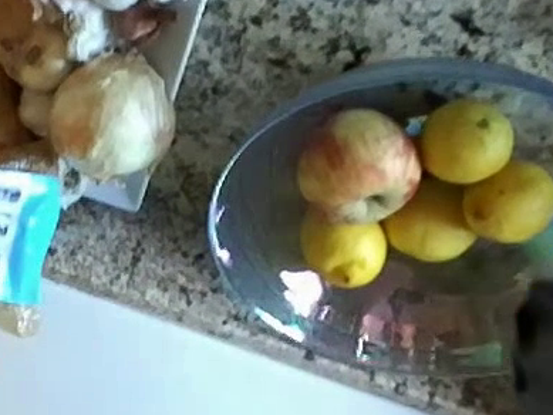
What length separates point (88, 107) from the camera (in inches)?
29.09

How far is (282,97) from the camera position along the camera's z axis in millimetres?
805

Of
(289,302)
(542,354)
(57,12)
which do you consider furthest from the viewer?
(289,302)

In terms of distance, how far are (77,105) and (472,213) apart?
0.979ft

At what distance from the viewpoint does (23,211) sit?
771 mm

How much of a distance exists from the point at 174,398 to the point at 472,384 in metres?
0.249

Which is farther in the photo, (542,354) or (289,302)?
(289,302)

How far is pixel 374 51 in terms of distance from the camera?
0.765 m

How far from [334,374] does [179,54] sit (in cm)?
30.1

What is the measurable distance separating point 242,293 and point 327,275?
6.6 centimetres

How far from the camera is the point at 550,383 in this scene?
16.3 cm

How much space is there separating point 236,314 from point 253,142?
179 millimetres

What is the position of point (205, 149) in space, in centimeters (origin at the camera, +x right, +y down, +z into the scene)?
(-5.9, -4.7, 85.4)

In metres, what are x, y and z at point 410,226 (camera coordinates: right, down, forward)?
(0.096, 0.015, 0.821)

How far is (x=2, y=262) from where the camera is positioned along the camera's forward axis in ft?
2.530

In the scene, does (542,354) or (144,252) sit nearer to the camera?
(542,354)

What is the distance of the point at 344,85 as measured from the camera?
72.8cm

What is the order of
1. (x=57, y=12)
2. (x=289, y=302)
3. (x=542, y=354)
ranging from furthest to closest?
(x=289, y=302) > (x=57, y=12) > (x=542, y=354)

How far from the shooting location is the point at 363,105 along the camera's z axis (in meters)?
0.769

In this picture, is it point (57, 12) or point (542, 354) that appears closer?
point (542, 354)

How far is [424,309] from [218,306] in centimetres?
16.1

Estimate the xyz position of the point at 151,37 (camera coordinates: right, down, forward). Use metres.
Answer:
(-0.090, -0.123, 0.751)

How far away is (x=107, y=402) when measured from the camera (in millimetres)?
798
